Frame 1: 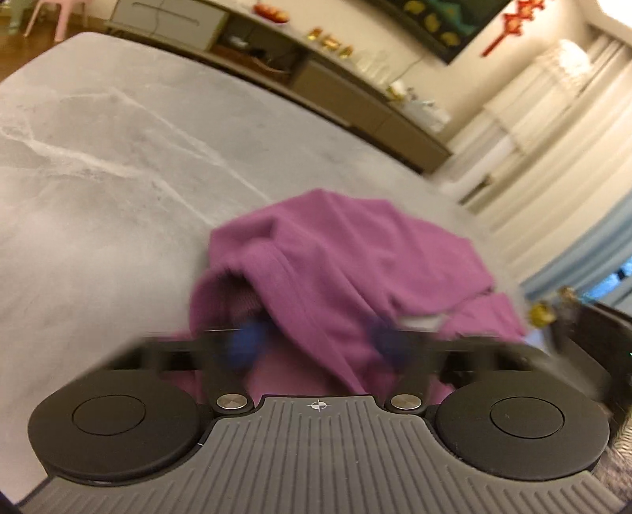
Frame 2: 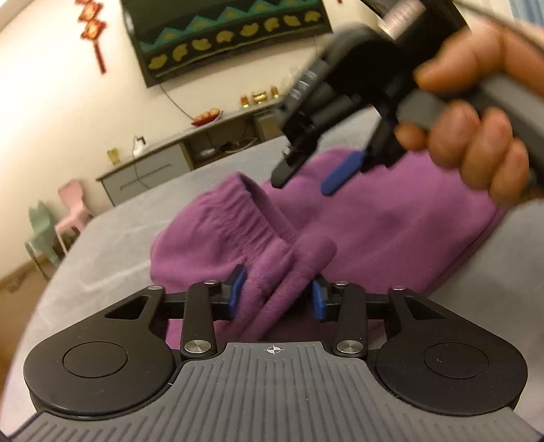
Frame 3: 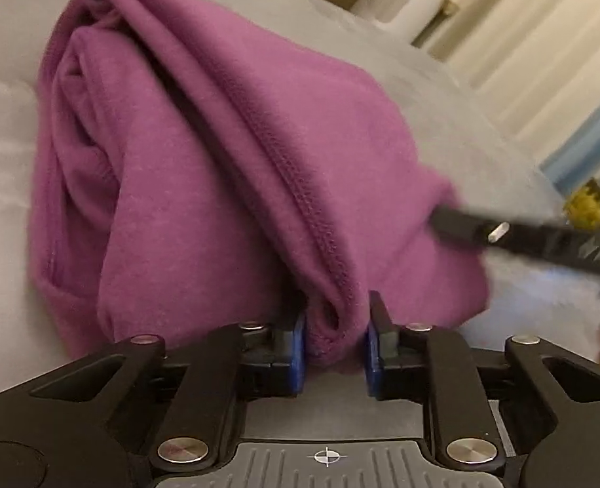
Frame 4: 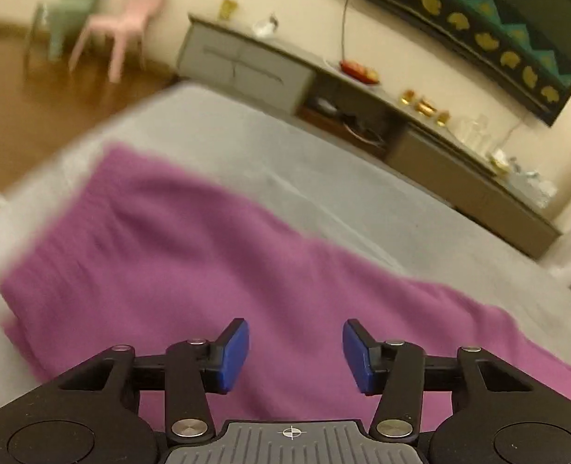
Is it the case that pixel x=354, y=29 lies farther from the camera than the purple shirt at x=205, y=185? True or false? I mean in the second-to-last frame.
True.
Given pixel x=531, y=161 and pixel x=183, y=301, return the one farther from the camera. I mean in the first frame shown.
Pixel x=531, y=161.
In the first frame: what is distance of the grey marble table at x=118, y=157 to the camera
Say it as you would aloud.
Two hundred forty-one millimetres.
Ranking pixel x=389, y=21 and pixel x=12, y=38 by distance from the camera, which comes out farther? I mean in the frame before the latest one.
Pixel x=389, y=21.
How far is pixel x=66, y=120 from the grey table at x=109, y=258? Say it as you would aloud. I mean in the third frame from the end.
Two thousand twenty-one millimetres.
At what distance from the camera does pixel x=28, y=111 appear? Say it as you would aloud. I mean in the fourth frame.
One thousand eighty-one millimetres.
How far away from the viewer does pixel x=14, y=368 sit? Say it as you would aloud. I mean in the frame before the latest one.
One hundred thirty-three millimetres.
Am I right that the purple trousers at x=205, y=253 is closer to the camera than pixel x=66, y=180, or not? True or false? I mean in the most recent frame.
True.
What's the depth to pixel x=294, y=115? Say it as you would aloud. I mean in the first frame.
Five hundred thirty-four millimetres.
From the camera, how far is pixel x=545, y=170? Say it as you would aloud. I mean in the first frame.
One thousand seven hundred twenty-eight millimetres.
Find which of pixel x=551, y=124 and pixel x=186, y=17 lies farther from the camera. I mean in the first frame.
Pixel x=551, y=124.
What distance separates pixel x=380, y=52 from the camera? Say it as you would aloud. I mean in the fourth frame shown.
One thousand six hundred fifty-five millimetres.
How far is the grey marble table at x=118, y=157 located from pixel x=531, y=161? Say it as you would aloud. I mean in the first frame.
Two thousand five hundred twenty-five millimetres.
